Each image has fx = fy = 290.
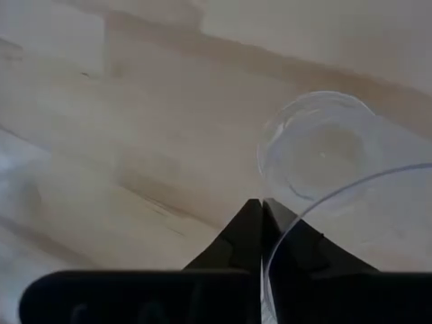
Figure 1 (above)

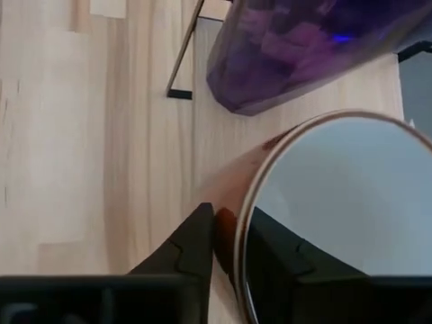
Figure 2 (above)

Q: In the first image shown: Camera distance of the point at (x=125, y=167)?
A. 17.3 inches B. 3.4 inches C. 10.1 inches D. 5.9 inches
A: C. 10.1 inches
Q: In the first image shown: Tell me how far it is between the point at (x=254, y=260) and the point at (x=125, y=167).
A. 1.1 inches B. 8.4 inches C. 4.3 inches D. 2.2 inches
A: B. 8.4 inches
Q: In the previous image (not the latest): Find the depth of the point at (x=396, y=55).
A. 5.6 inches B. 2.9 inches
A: A. 5.6 inches
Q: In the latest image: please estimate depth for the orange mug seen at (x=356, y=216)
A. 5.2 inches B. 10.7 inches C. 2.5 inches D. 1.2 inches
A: A. 5.2 inches
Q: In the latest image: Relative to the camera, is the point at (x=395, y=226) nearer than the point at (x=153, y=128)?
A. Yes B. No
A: A. Yes
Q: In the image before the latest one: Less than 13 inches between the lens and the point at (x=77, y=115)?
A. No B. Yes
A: B. Yes
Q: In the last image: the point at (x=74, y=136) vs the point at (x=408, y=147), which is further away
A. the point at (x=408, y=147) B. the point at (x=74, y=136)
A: B. the point at (x=74, y=136)
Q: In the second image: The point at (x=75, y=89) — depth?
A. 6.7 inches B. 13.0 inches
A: B. 13.0 inches
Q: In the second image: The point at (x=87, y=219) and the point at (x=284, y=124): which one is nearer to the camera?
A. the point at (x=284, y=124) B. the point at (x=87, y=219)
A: A. the point at (x=284, y=124)
